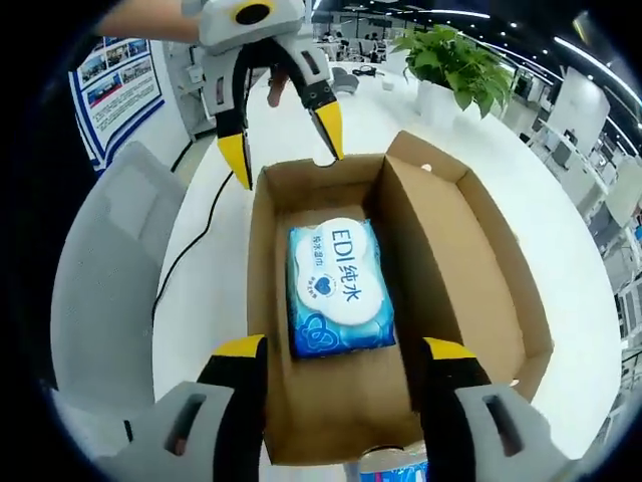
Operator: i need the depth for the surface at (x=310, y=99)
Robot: ~133 mm
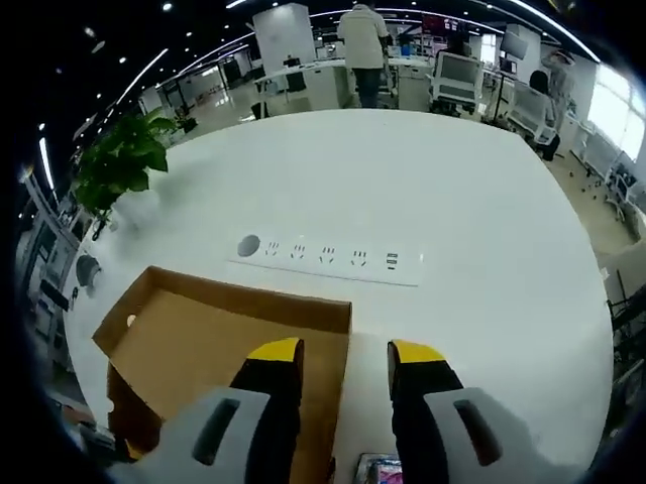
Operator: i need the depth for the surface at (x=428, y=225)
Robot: ~286 mm
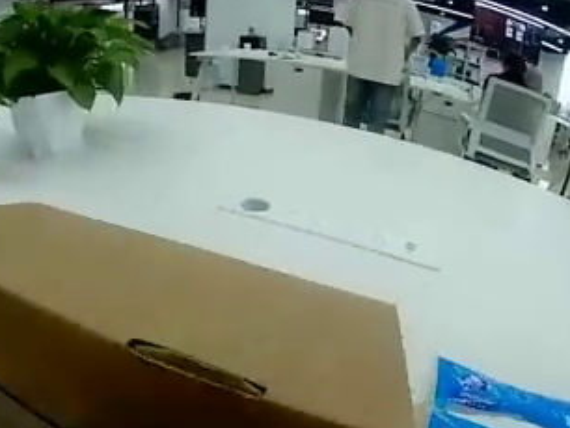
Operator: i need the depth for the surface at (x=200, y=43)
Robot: ~5501 mm
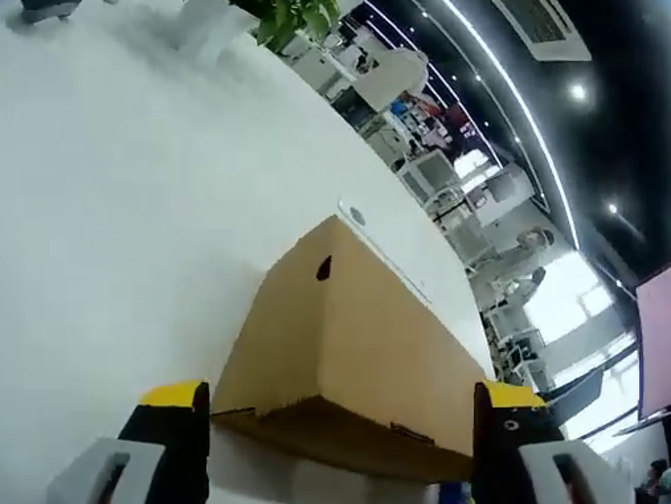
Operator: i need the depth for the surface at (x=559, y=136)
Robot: ~2844 mm
